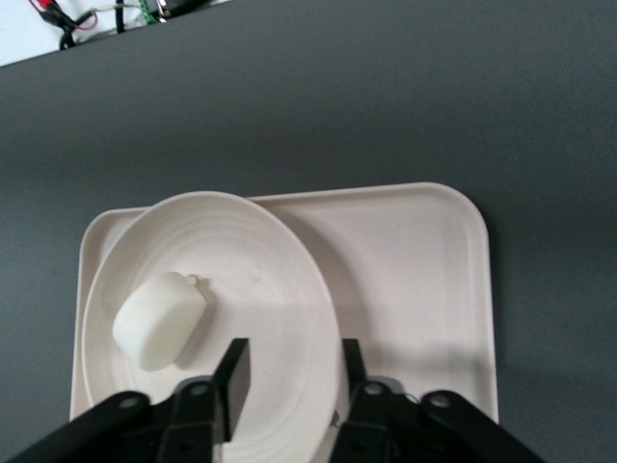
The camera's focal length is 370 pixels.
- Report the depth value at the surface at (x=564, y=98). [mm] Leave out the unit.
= 208
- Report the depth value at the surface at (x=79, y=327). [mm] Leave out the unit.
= 307
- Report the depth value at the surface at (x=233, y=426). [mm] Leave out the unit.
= 135
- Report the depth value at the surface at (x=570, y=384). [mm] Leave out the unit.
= 194
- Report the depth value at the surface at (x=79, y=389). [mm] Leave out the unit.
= 299
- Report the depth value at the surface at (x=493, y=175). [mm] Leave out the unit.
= 216
